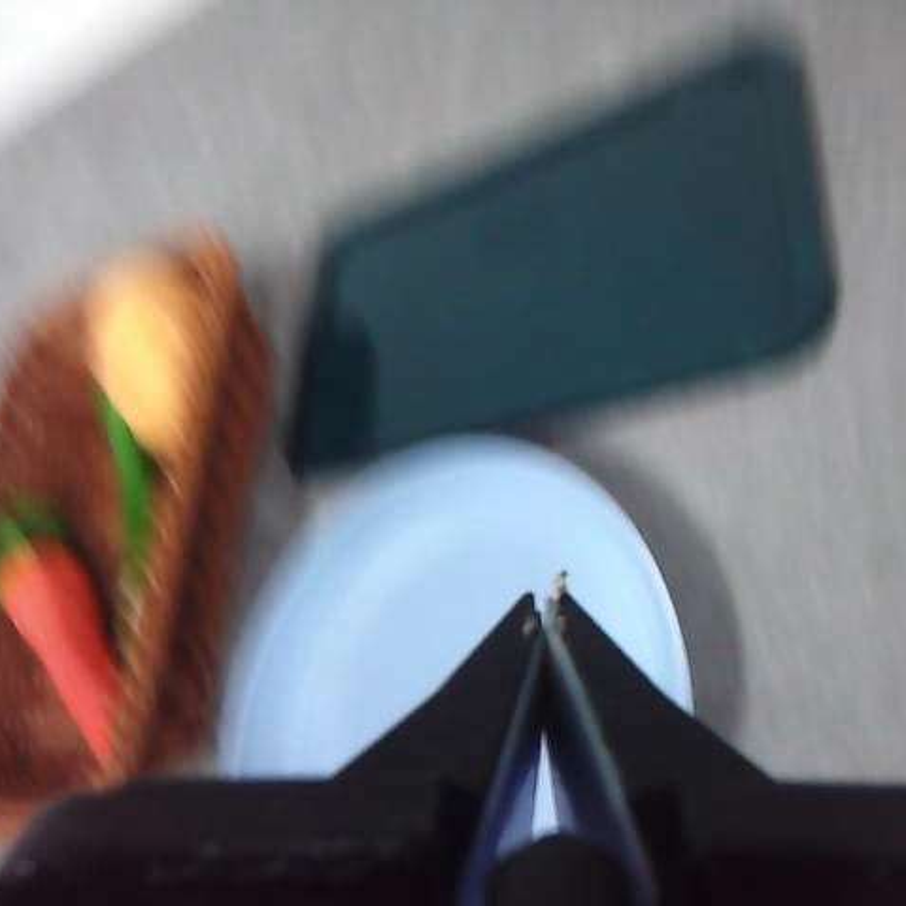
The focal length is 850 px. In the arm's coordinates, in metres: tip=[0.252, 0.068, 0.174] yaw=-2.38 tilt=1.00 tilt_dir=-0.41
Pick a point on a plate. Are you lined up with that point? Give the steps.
Plate: at (399, 576)
Spot straight below the gripper: (845, 799)
Gap right in the picture ≈ -0.171 m
Gap up in the picture ≈ 0.098 m
Picture right, in the arm's axes = (cos(yaw), sin(yaw)) = (cos(-2.38), sin(-2.38)) = (-0.724, -0.690)
Picture up, in the arm's axes = (-sin(yaw), cos(yaw)) = (0.690, -0.724)
Move = gap right · picture right + gap up · picture up = -0.171 · (-0.724, -0.690) + 0.098 · (0.690, -0.724) = (0.191, 0.047) m
Target = tip + move = (0.252, 0.068) + (0.191, 0.047) = (0.443, 0.115) m
Distance to move = √(0.191² + 0.047²) = 0.197 m
Lined up (within 0.02 m)? 0.197 ≥ 0.02, so no
